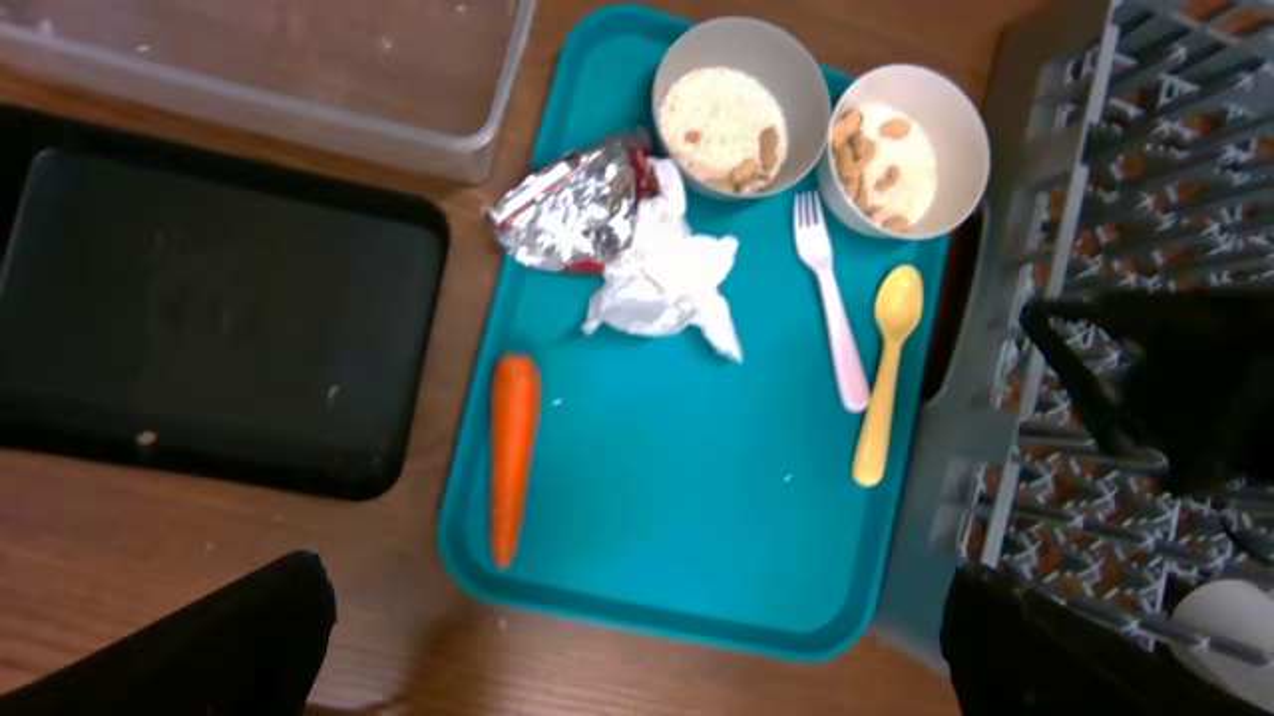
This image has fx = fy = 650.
### how far away is the carrot from the camera in this shot
Report lengths in m. Round it. Number only.
0.40

### How far from the camera would you say the teal tray near [705, 530] is in m? Round it. Number only.
0.44

### Find the true width of the foil wrapper near [564, 217]. Report lengths in m. Round it. Number only.
0.07

### Could you tell me how long the foil wrapper near [564, 217] is in the real world in m? Round it. Number only.
0.10

### What is the distance between the teal tray near [705, 530] and the carrot near [514, 386], measured point to point in m? Round it. Number only.
0.16

